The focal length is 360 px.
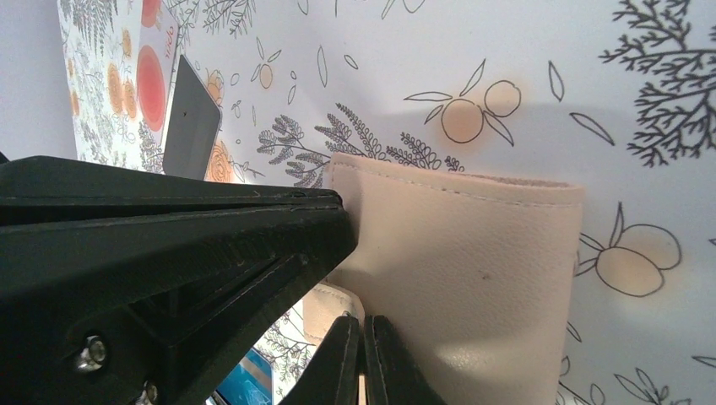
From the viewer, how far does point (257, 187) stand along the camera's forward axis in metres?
0.094

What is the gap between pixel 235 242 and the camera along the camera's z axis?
0.264 feet

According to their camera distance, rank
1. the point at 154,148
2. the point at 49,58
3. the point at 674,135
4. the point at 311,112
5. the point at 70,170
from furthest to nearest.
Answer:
the point at 49,58
the point at 154,148
the point at 311,112
the point at 70,170
the point at 674,135

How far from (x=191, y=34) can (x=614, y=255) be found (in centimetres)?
20.4

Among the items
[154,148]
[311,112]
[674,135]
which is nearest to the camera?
[674,135]

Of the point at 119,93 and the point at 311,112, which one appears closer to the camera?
the point at 311,112

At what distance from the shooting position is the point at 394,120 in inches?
4.09

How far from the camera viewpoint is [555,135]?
75 mm

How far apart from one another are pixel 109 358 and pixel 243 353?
0.032 metres

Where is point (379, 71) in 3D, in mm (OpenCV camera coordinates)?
(6, -39, 105)

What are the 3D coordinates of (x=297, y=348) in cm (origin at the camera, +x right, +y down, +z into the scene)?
(-2.8, 6.4, 16.1)

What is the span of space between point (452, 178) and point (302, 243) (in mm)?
40

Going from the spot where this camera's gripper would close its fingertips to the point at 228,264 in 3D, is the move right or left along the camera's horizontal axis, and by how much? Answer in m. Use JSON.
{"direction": "left", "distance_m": 0.031}

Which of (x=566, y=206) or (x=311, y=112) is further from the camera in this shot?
(x=311, y=112)

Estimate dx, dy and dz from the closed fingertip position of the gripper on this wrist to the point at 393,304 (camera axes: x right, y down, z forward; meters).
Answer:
(0.007, -0.008, 0.000)

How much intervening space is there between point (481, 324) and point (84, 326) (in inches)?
3.19

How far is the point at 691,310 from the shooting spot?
65mm

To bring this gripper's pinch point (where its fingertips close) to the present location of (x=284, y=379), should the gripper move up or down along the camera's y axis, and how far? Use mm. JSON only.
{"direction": "down", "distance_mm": 50}

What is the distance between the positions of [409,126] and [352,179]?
0.85 inches

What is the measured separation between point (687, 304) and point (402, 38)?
86 mm

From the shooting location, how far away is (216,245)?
0.078 m

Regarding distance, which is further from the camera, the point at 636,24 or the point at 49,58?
the point at 49,58

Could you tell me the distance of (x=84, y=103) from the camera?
38.6 centimetres

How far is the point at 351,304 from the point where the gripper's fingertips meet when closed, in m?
0.009

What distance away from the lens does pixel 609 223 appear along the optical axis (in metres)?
0.071

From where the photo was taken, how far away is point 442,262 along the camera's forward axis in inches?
3.28

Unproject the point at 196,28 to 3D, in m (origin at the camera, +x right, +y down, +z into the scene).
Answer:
(-0.082, -0.089, 0.180)
